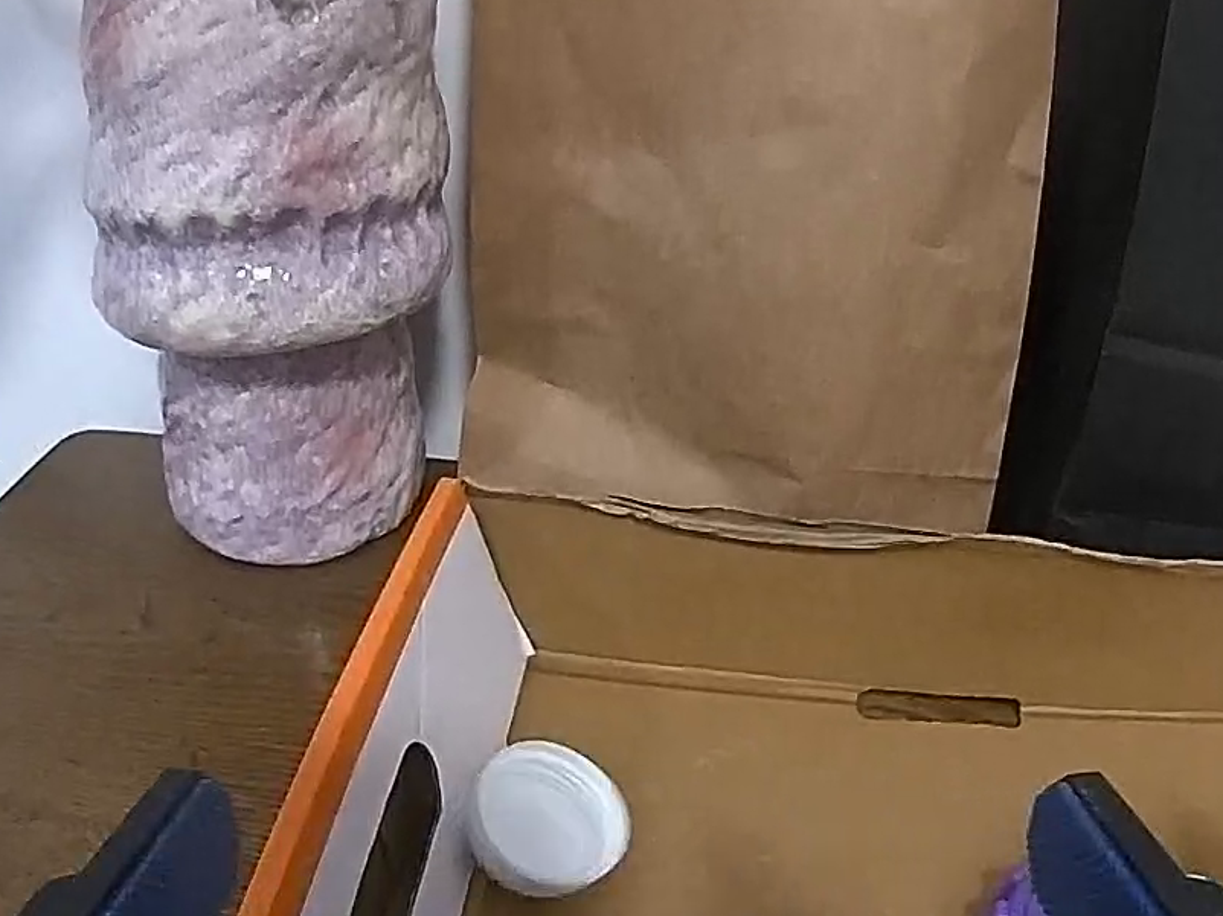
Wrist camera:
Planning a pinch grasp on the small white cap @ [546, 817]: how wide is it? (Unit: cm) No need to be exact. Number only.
4
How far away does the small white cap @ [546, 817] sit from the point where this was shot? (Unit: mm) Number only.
232
